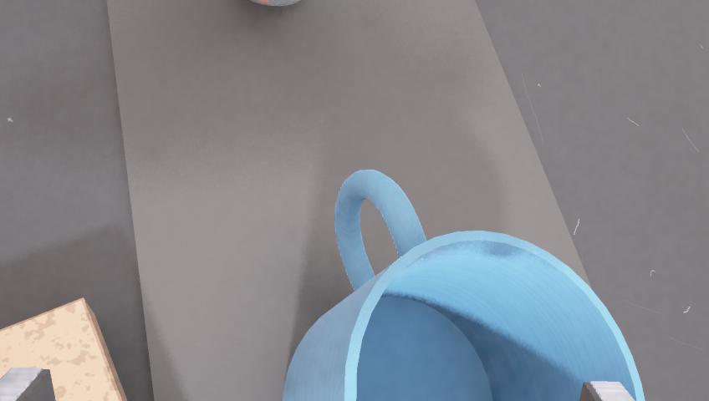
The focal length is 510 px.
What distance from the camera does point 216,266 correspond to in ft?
0.676

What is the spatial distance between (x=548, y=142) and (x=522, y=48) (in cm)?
6.6

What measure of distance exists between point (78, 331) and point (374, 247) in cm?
12.0

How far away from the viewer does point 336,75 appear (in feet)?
0.860

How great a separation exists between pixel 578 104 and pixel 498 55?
2.28 inches

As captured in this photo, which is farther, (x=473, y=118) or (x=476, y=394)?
(x=473, y=118)

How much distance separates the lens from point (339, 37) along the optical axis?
27.3cm

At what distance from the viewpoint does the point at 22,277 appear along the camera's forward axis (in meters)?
0.185

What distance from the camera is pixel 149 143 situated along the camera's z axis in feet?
0.712

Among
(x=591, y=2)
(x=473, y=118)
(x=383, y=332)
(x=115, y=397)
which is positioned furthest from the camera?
(x=591, y=2)

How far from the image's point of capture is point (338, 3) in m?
0.282

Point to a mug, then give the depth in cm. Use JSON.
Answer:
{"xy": [454, 318], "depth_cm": 22.1}

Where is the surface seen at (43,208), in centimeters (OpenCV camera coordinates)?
(-11.9, 0.3, 19.7)

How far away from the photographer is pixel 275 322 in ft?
0.671

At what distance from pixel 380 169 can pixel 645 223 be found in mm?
162

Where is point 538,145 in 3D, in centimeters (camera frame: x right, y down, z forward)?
(10.4, -3.1, 29.1)

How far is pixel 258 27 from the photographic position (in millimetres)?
259

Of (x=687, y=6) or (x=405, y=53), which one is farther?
(x=687, y=6)
